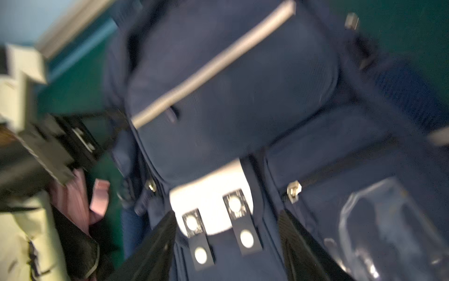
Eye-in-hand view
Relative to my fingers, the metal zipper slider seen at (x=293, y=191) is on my right.
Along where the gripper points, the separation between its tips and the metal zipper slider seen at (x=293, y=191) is 8.0 centimeters.
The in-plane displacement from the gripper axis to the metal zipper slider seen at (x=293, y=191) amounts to 8.4 centimeters to the right and 5.3 centimeters down.
